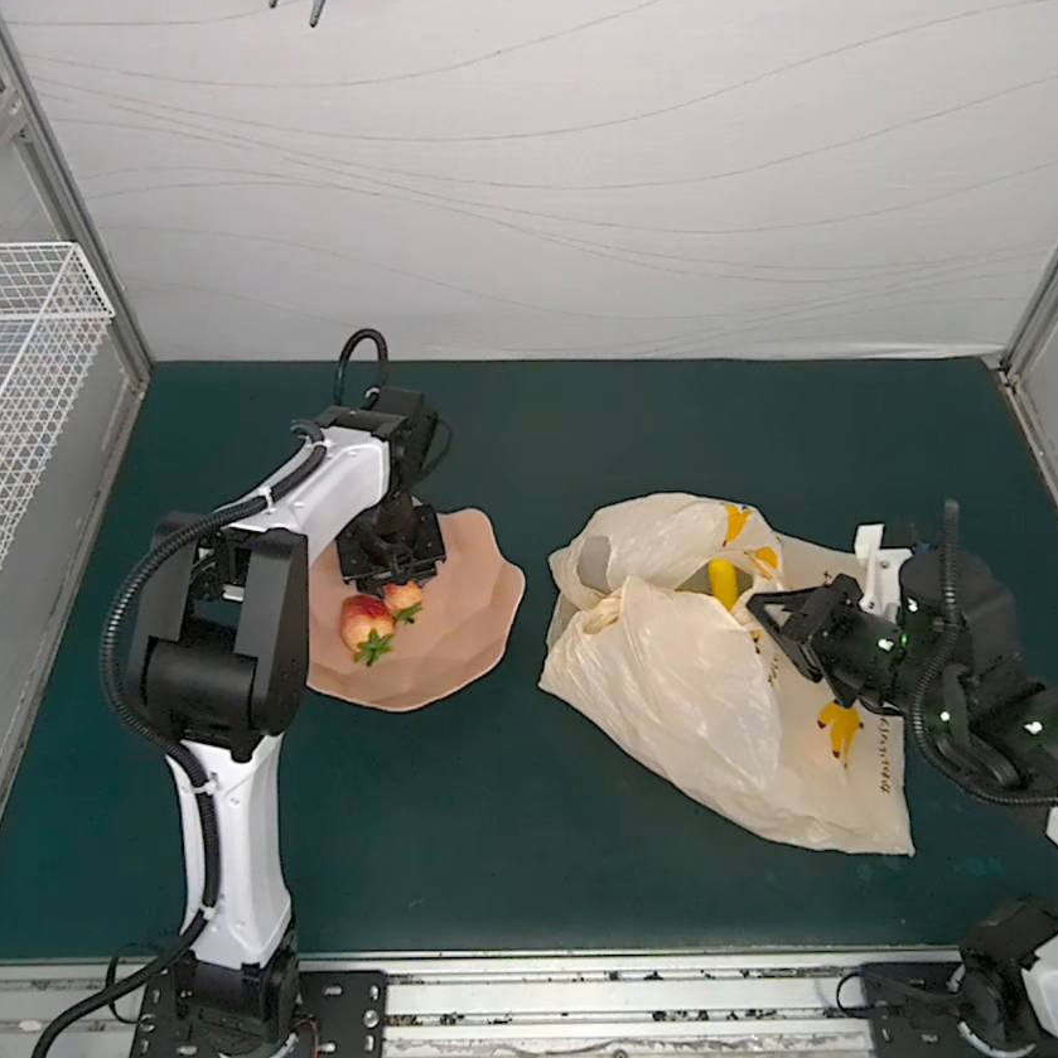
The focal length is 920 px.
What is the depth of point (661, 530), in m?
0.927
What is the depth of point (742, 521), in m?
0.906
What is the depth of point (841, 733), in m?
0.834
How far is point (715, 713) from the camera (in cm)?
76.8
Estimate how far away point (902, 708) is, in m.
0.658
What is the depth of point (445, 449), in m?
0.899
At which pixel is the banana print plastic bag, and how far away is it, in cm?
(657, 631), 76.4 cm
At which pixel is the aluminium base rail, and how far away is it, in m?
(769, 1023), 0.766 m
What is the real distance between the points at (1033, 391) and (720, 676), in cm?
78.7
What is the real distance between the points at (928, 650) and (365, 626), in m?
0.549
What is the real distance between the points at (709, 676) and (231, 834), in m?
0.390
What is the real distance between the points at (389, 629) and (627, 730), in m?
0.282
